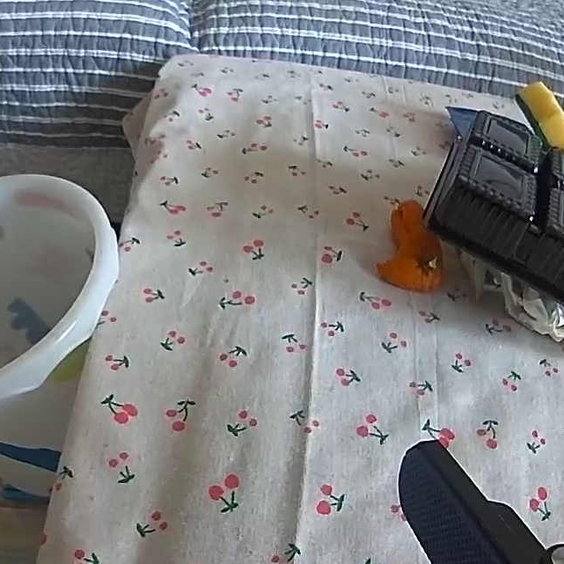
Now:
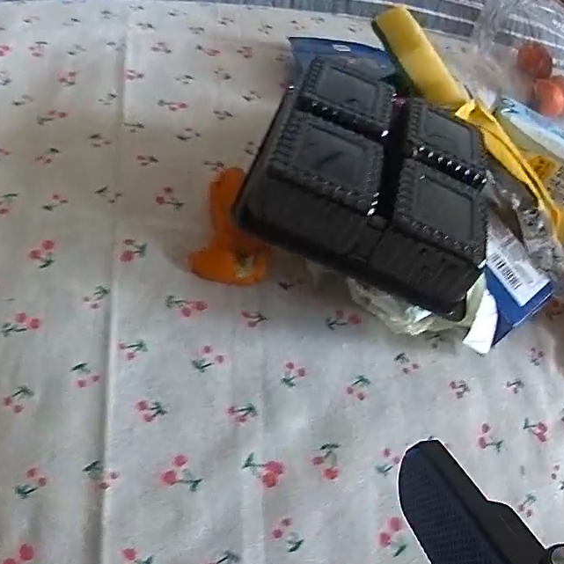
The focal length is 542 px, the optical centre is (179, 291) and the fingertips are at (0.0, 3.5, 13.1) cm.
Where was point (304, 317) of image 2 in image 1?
[469, 321]
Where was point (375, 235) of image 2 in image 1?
[532, 240]
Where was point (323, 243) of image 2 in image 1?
[492, 248]
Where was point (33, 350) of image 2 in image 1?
[247, 320]
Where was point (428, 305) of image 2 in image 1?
out of view
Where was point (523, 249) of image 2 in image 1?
out of view
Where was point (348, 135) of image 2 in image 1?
[510, 166]
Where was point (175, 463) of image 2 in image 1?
[367, 420]
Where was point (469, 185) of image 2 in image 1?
out of view
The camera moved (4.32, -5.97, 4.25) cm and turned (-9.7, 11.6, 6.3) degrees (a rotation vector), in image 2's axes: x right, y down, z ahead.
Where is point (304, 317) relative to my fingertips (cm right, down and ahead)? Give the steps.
In image 1: (469, 321)
Lens distortion: significant, but it mostly cancels in the depth
Corrected for the turn = (469, 321) rotated by (9.7, -11.6, -6.3) degrees = (339, 206)
Shift in y = 206 - 317 = -111 px
Pixels from centre = 206 - 291 = -85 px
Depth = (focal length × move down - pixels from centre × move ahead) / shift = (542 × (-5.97) - (-85) × 4.25) / (-111) = (-3235.74 - (-361.25)) / (-111) = -2874.49 / (-111) = 25.9 cm
Right of the camera = (x - centre x) × depth / focal length = (304 - 179) × 25.9 / 542 = 6.0 cm
Down from the camera = (y - centre y) × depth / focal length = (317 - 291) × 25.9 / 542 = 1.2 cm
Offset = (right, down, depth) - fingertips = (6.0, 1.2, 25.9) - (0.0, 3.5, 13.1) = (6.0, -2.3, 12.8) cm
Between the fingers? no
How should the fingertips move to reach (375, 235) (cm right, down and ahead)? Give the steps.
In image 1: (532, 240)
Lens distortion: too large to triangulate
Depth by eye ≈ 20.5 cm
Right of the camera ≈ 7.8 cm
Down from the camera ≈ -2.2 cm
Offset = (right, down, depth) - fingertips = (7.8, -2.2, 20.5) - (0.0, 3.5, 13.1) = (7.8, -5.7, 7.4) cm
Between the fingers? no
